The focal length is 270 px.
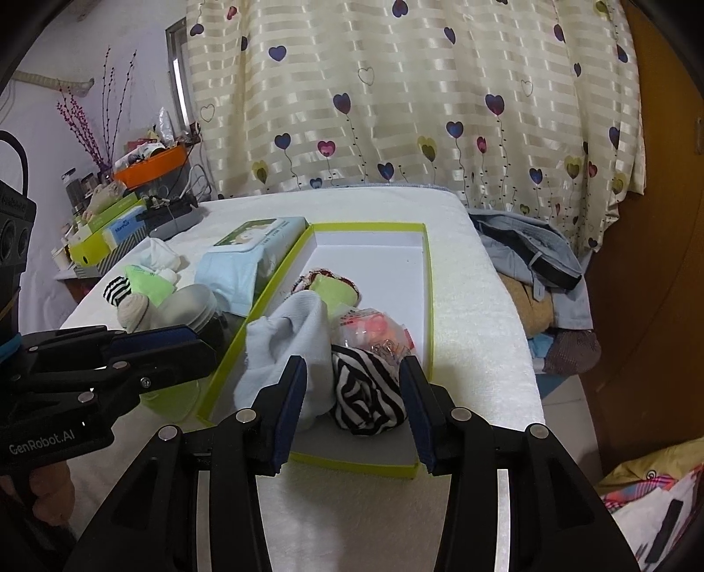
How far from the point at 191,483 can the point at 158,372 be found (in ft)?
0.176

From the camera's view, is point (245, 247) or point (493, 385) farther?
point (245, 247)

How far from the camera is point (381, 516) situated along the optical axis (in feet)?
0.400

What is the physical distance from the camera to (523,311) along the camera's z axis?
0.494 metres

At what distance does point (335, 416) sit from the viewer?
0.511ft

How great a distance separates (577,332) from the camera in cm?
47.9

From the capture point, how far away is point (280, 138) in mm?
634

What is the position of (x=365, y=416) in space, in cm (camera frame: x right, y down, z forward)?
(0.9, 7.2, 15.1)

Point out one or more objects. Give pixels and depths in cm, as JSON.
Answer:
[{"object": "box", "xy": [429, 308], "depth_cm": 21.7}]

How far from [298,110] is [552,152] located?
725 millimetres

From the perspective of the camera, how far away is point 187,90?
25.28 inches

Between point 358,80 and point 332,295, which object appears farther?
point 358,80

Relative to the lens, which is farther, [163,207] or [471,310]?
[163,207]

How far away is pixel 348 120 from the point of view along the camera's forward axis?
2.091 ft

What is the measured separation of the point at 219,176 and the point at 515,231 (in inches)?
30.75

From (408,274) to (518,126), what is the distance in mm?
637

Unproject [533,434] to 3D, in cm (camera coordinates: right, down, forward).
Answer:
(5.6, 4.2, 6.0)

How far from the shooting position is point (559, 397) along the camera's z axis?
2.435 ft
